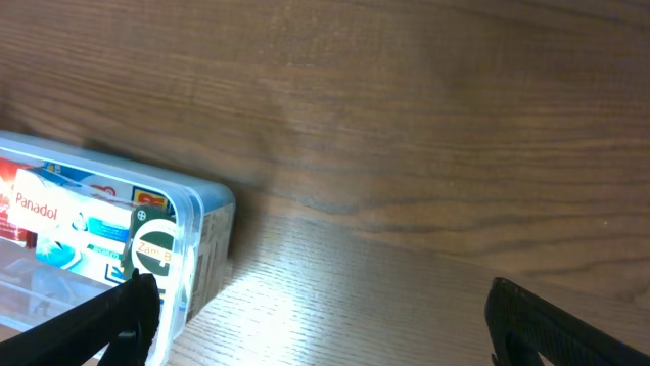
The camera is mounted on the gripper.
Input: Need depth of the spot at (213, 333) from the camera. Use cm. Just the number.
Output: 32.6
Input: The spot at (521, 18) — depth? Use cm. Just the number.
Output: 25.6
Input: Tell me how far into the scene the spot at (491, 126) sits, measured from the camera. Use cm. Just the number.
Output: 26.5
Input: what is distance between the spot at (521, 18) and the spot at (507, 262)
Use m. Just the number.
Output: 0.192
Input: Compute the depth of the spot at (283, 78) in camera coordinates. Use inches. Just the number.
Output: 11.6
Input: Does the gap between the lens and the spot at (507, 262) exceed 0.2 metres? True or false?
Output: True
